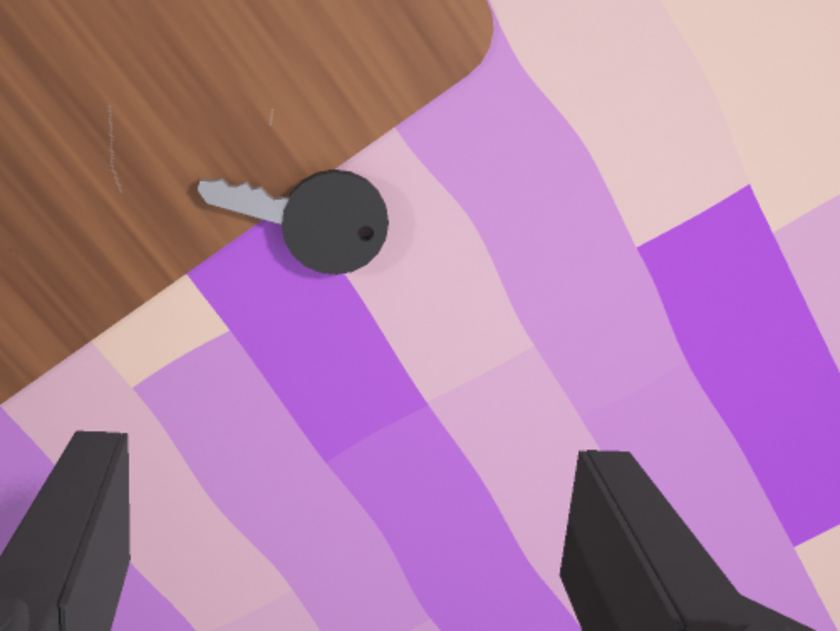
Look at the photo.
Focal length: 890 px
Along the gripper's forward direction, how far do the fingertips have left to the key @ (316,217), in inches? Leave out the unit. 4.0
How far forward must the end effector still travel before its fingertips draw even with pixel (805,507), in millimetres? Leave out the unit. 108
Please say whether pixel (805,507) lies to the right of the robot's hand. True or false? True.
